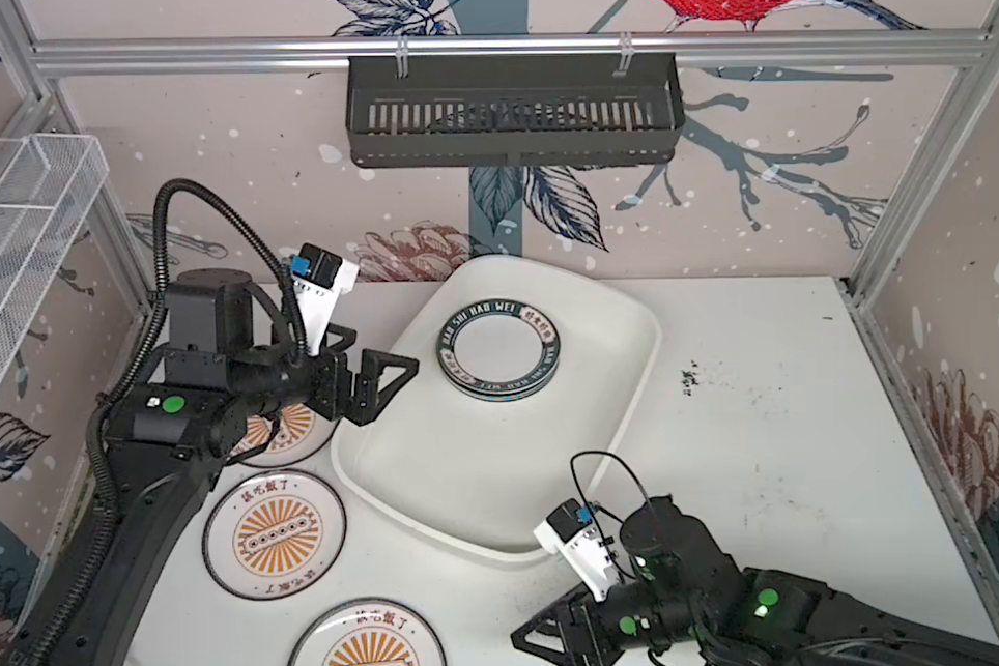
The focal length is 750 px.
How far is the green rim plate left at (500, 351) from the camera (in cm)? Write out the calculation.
Edges: (436, 351), (563, 351)
Actual size ≈ 18.6 cm
Size in the image = 563 − 436 = 127 px
Distance from the camera = focal length × actual size / size in the image = 750 × 18.6 / 127 = 109.8 cm
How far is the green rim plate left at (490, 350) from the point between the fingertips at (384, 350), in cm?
38.5
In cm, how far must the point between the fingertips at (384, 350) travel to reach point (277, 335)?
10.9
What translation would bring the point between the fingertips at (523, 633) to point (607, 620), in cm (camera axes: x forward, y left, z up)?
-7.5, -7.0, 3.9
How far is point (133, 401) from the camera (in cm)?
54.6
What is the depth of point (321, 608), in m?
0.894
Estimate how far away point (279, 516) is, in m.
0.972
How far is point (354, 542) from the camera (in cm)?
95.4
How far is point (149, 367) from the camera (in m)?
0.587
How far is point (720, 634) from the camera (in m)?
0.615
